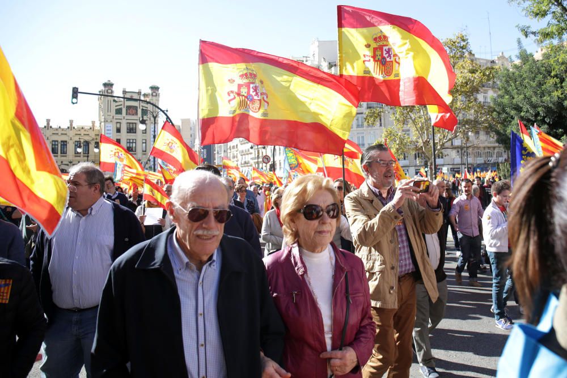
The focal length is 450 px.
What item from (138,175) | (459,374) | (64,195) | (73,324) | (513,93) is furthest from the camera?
(513,93)

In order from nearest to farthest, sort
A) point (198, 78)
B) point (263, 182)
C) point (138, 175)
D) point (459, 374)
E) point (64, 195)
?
1. point (64, 195)
2. point (459, 374)
3. point (198, 78)
4. point (138, 175)
5. point (263, 182)

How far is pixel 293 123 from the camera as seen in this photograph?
222 inches

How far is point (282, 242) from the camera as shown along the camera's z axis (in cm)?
600

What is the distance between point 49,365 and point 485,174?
130 ft

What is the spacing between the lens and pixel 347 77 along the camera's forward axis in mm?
6445

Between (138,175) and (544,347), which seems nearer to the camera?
(544,347)

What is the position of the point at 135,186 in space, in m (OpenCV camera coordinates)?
(-5.38, -0.08, 16.31)

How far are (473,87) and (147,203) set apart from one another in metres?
25.2

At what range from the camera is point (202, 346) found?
2164 mm

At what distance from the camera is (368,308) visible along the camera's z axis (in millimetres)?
2842

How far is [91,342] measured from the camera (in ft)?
10.8

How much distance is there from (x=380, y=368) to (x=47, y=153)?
2838 millimetres

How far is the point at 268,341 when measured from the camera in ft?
8.01

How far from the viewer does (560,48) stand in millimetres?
18266

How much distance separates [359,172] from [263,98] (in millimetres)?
4677

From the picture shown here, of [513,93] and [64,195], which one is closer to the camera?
[64,195]

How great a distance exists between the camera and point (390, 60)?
6637 millimetres

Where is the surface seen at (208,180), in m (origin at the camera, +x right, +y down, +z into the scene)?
(-0.39, -0.04, 2.33)

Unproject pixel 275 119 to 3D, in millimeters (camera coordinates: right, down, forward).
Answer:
(-96, -878, 5656)

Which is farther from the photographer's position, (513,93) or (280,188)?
(513,93)

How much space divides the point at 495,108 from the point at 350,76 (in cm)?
2999

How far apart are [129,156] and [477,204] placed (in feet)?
29.3
